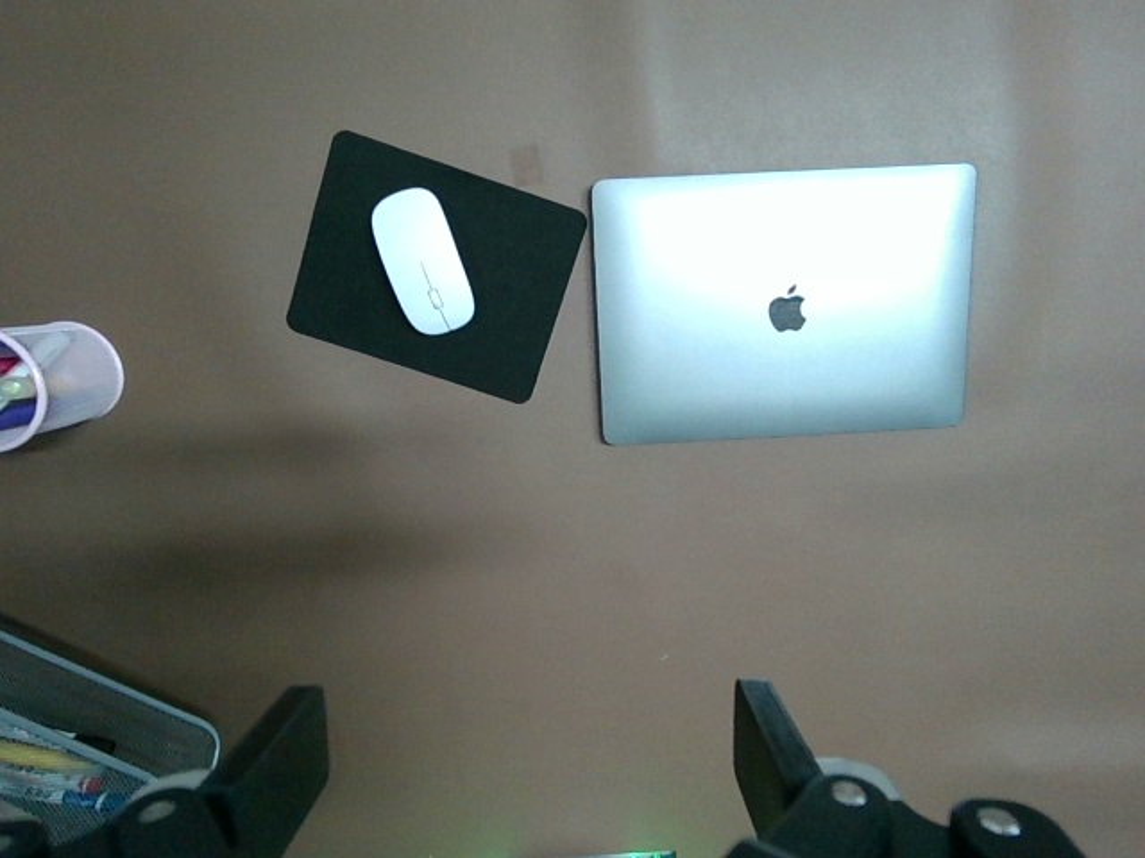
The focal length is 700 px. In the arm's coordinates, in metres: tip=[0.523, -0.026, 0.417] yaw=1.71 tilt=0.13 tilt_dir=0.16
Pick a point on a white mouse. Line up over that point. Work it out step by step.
White mouse: pixel (423, 267)
Where the gripper would land: (563, 402)
Offset right in the picture ~ -0.105 m
Offset up in the picture ~ 0.111 m
Picture right, in the arm's axes = (cos(yaw), sin(yaw)) = (cos(1.71), sin(1.71)) = (-0.139, 0.990)
Picture up, in the arm's axes = (-sin(yaw), cos(yaw)) = (-0.990, -0.139)
Move = offset right * picture right + offset up * picture up = -0.105 * (-0.139, 0.990) + 0.111 * (-0.990, -0.139) = (-0.095, -0.119) m
Target = tip + move = (0.523, -0.026) + (-0.095, -0.119) = (0.428, -0.145) m
Length of the move = sqrt((-0.095)**2 + (-0.119)**2) = 0.152 m
Lined up already (within 0.02 m)? 0.152 >= 0.02, so no
